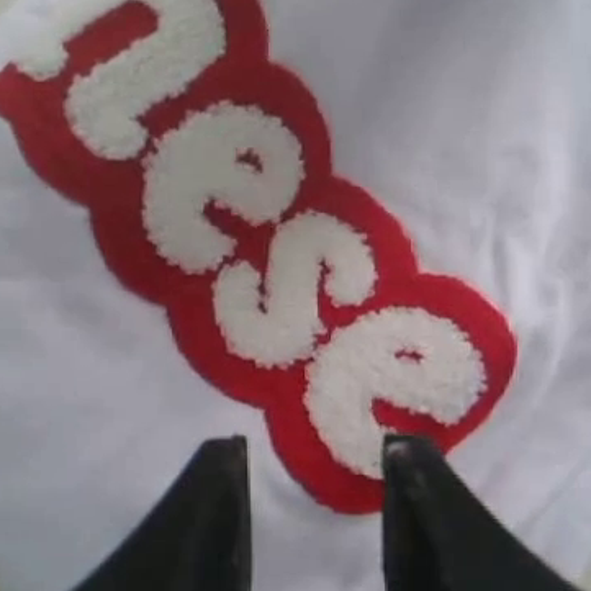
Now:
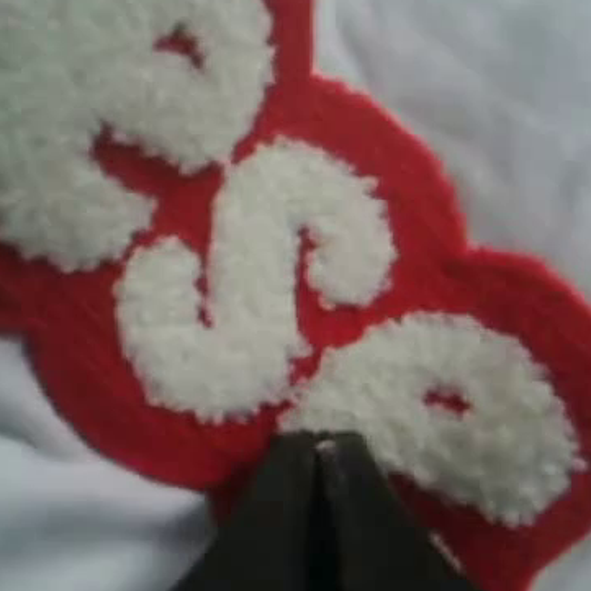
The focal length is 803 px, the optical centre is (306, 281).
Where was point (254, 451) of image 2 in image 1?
moved
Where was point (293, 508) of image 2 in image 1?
on the gripper
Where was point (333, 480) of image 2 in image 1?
on the gripper
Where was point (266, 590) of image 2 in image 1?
on the gripper
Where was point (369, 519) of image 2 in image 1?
on the gripper
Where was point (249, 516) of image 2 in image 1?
on the gripper
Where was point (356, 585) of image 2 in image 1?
on the gripper
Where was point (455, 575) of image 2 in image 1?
on the gripper
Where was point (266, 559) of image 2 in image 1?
on the gripper
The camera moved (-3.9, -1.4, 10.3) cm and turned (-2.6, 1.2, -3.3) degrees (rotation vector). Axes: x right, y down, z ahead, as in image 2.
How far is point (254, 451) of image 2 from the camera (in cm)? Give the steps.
In image 1: it moved, so can't triangulate
Estimated depth ≈ 11.2 cm
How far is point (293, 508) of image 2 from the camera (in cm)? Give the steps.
In image 1: it moves with the camera, so can't triangulate
Estimated depth ≈ 9.3 cm
